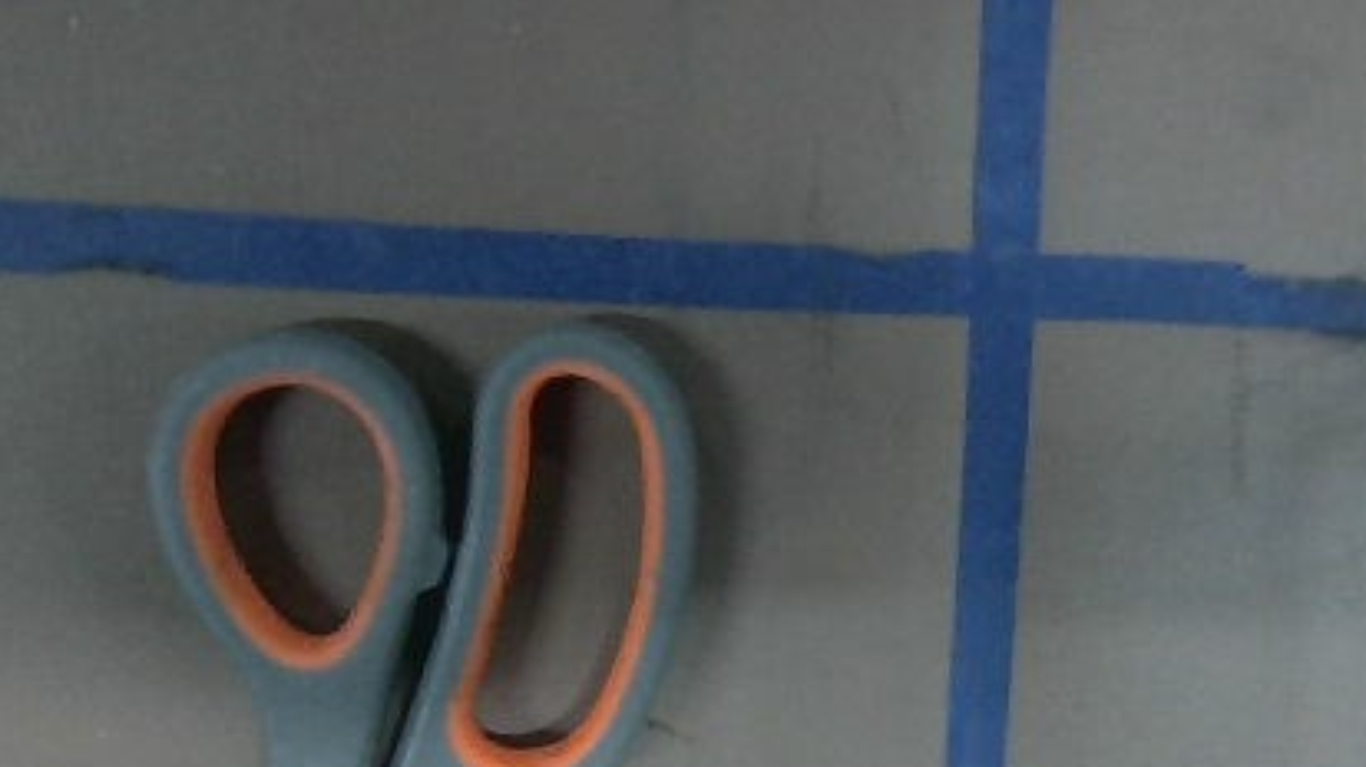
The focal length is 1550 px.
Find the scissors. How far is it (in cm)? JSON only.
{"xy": [388, 755], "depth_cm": 22.9}
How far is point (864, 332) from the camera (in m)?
0.232
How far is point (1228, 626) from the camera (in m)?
0.248
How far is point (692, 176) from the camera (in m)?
0.226
